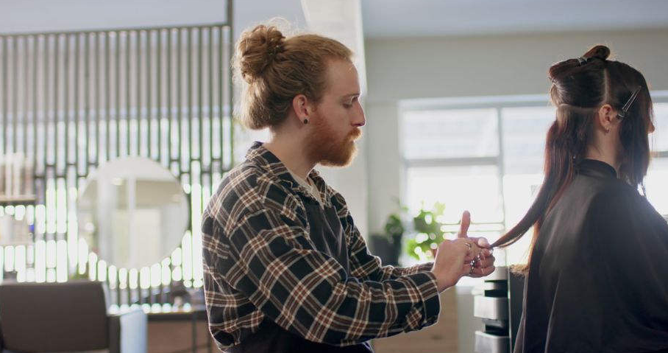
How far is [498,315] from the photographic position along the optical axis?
1914 mm

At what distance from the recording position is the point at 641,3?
572 cm

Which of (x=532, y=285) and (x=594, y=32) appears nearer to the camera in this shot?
(x=532, y=285)

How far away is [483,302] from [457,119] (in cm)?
491

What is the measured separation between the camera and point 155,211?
16.3 feet

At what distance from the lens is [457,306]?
598 cm

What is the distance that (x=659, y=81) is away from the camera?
21.0 feet

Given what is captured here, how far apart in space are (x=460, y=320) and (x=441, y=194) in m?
1.15

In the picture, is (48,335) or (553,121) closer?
(553,121)

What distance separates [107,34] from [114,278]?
5.38 ft

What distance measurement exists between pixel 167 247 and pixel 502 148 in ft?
10.5

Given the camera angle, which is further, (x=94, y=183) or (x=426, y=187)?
(x=426, y=187)

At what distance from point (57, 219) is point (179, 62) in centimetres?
125

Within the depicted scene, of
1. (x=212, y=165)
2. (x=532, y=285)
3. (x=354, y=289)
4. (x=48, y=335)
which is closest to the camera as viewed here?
(x=354, y=289)

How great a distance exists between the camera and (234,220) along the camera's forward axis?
1326 millimetres

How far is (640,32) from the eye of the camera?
21.1 feet

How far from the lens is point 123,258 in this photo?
4.96m

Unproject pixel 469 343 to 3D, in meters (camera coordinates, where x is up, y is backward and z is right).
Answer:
(-1.34, -6.21, 1.09)

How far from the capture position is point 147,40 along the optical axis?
486 cm

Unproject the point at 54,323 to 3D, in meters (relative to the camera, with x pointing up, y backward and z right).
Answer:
(-0.65, -3.41, -1.24)

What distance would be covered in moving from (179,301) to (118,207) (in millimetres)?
948

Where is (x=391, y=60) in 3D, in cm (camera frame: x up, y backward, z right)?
(98, -655, 49)

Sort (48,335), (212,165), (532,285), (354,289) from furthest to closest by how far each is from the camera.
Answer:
(212,165), (48,335), (532,285), (354,289)
